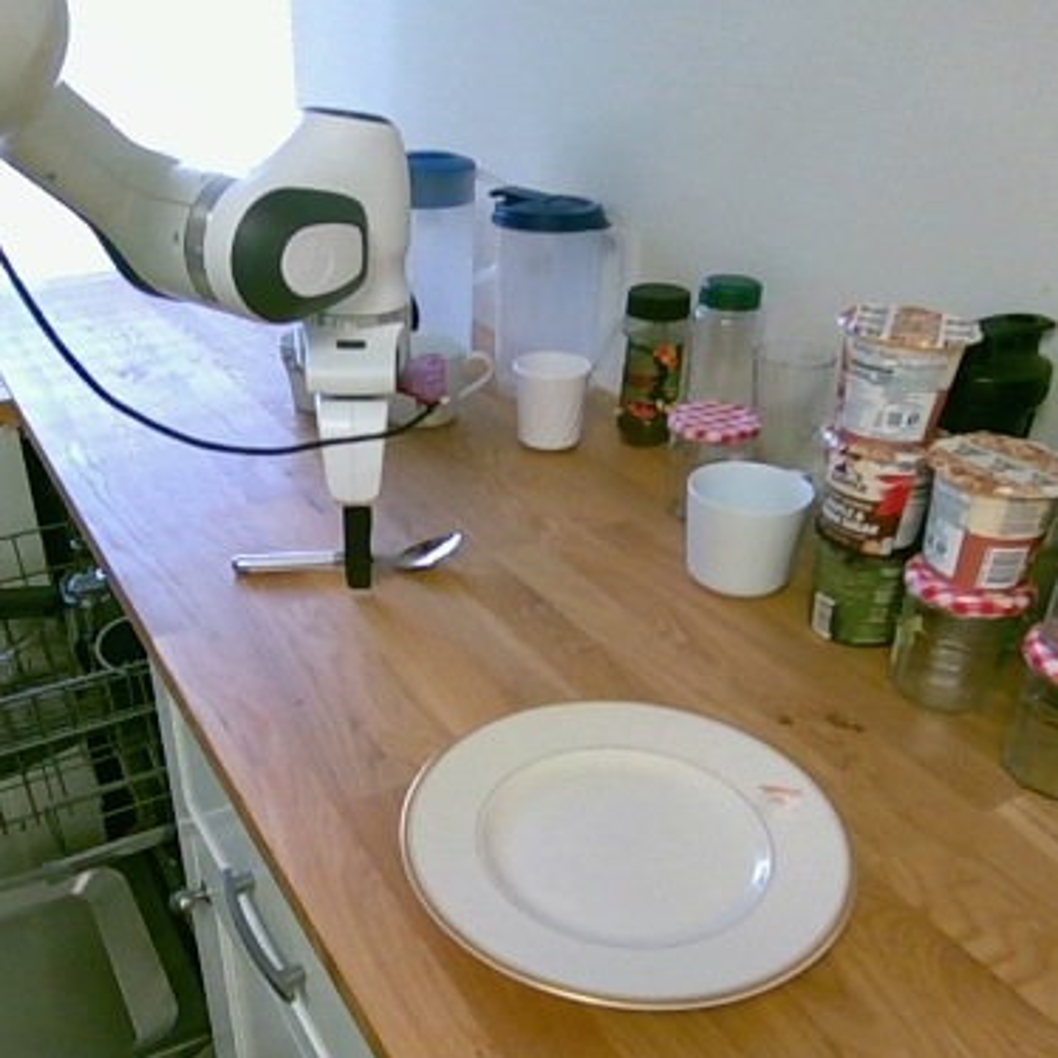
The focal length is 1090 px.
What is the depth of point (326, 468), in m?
0.784
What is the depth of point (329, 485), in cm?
79.0
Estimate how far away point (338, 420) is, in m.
0.772
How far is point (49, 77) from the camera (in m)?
0.549
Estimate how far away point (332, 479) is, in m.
0.788
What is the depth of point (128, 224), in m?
0.736
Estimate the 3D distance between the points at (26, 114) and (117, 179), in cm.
16.5
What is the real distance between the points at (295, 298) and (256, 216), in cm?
5.4
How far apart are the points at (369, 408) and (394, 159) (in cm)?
16.7
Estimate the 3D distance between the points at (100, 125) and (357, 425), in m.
0.247
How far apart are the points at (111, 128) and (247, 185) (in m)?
0.101
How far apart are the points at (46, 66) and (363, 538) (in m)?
0.401
